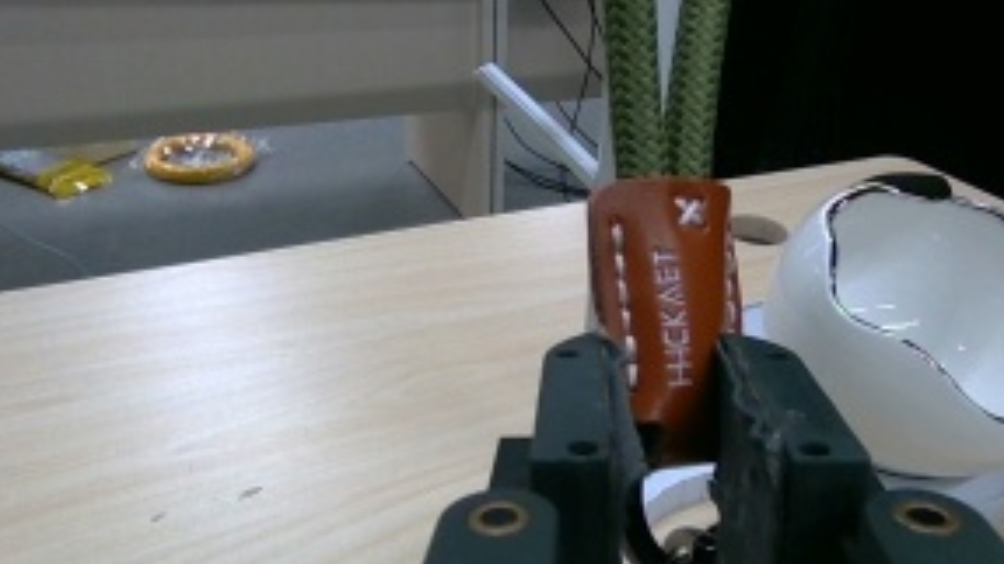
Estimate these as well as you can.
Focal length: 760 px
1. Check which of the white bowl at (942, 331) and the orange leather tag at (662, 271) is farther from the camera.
the white bowl
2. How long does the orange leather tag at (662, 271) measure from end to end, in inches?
1.6 inches
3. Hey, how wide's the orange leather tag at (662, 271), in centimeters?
2.2 centimeters
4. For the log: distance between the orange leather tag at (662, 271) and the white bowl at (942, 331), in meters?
0.304 meters
